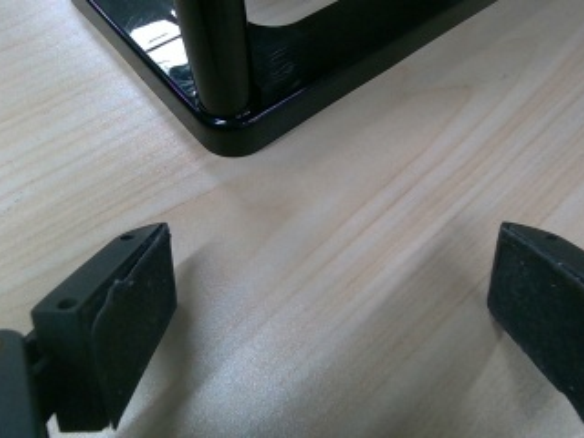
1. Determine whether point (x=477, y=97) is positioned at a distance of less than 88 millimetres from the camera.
No.
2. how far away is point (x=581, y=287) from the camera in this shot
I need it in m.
0.065 metres.
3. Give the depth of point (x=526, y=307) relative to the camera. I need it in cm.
7.8 centimetres.
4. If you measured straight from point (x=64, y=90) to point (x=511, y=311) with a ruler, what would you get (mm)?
149 millimetres.
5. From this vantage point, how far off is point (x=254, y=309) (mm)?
101 millimetres.
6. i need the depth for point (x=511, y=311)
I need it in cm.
8.2 centimetres.
